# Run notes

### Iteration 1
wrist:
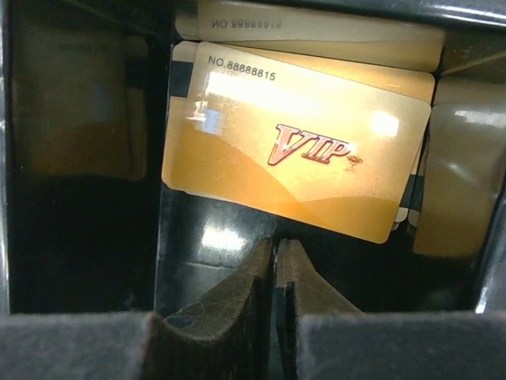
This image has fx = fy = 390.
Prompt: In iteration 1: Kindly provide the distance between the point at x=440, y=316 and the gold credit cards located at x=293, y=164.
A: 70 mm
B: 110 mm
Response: B

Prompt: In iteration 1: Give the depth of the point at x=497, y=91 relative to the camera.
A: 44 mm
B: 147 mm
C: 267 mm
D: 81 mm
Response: D


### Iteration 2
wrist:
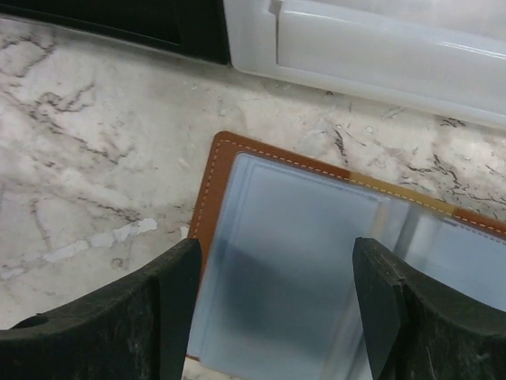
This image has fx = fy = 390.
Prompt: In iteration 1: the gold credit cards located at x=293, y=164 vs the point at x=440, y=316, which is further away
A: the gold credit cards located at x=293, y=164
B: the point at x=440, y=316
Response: A

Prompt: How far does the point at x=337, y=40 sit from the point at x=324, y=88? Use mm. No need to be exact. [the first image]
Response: 27 mm

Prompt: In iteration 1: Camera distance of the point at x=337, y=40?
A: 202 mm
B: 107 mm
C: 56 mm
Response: B

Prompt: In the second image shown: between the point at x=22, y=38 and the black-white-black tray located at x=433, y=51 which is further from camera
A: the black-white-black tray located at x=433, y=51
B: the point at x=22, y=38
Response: B

